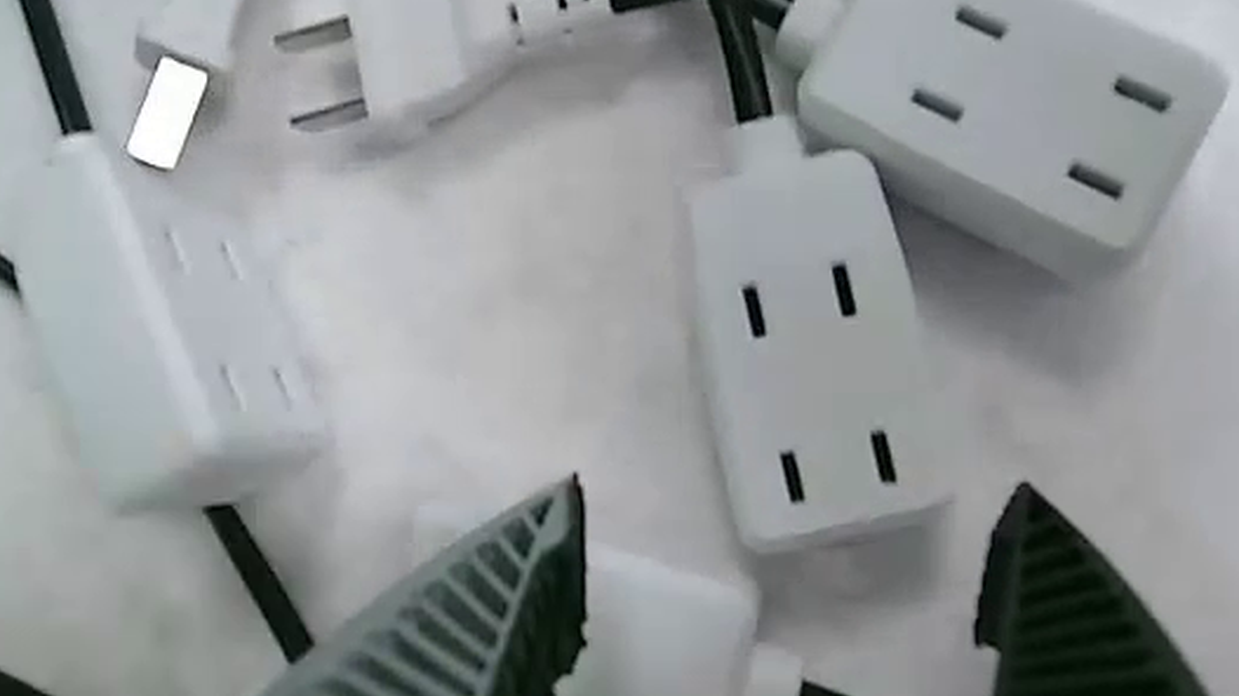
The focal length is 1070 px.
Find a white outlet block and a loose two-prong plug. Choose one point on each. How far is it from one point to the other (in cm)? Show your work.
White outlet block: pixel (809, 344), depth ~ 13.7 cm
Loose two-prong plug: pixel (398, 62), depth ~ 14.4 cm
Gap across the image ~ 6.6 cm
Depth gap = 14.4 - 13.7 = 0.7 cm
Total distance = sqrt(gap across the image**2 + depth gap**2) = sqrt(6.6**2 + 0.7**2) = 6.6 cm
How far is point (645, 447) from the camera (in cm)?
14.3
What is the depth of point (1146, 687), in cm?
9.3
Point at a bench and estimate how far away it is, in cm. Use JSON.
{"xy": [1209, 462], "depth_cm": 13.7}
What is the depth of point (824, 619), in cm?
14.3
